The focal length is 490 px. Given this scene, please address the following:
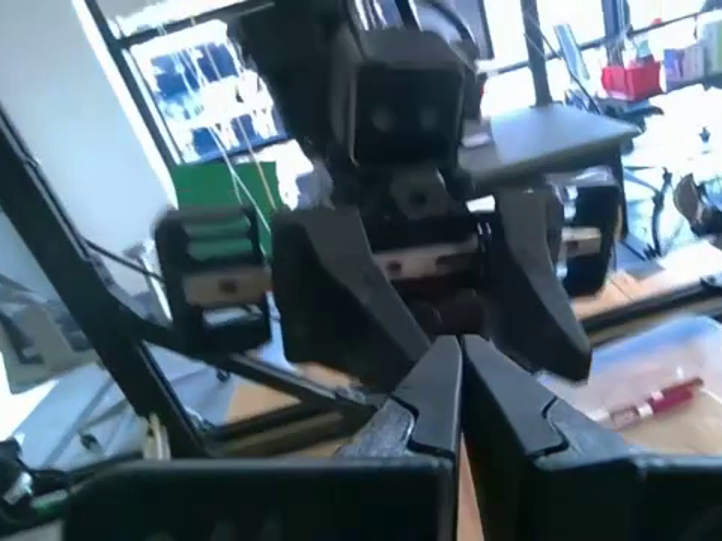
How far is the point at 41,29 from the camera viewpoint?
9.874ft

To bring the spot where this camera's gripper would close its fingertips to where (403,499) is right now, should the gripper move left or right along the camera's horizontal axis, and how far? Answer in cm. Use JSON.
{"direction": "left", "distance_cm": 2.0}

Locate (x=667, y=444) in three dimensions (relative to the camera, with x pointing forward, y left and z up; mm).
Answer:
(427, -289, -165)

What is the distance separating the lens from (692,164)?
6.289 ft

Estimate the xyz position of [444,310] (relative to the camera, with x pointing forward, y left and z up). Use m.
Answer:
(0.190, -0.033, -0.016)

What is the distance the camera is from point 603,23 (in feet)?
9.927

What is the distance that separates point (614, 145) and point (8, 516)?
1064 mm

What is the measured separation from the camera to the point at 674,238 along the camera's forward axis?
1.920 meters

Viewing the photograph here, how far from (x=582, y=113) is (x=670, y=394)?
2.659 ft

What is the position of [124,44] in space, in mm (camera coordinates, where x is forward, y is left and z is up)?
(3186, 1452, 1402)

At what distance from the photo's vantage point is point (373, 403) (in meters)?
0.583

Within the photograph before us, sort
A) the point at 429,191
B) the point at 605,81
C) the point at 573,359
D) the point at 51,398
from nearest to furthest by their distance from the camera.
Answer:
the point at 573,359
the point at 429,191
the point at 605,81
the point at 51,398

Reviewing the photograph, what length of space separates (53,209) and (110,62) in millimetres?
3172

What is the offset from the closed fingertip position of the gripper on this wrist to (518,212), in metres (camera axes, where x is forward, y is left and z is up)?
(0.066, -0.034, 0.040)

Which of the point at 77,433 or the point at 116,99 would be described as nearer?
the point at 77,433

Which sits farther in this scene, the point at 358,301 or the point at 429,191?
the point at 429,191

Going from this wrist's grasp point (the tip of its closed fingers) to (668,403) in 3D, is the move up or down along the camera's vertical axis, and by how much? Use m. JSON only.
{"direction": "down", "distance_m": 0.117}

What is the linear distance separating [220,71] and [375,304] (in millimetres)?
3559

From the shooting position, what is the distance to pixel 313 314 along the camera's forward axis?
6.75 inches

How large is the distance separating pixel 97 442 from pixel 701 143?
3859mm

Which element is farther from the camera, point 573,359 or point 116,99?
point 116,99

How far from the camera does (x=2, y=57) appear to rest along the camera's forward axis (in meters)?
3.018

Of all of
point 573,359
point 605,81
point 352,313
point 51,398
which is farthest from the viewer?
point 51,398

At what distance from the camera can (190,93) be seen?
3341mm

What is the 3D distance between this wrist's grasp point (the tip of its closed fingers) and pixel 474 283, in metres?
0.095

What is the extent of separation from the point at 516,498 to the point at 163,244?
14.7 cm

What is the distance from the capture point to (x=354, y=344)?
15.5 centimetres
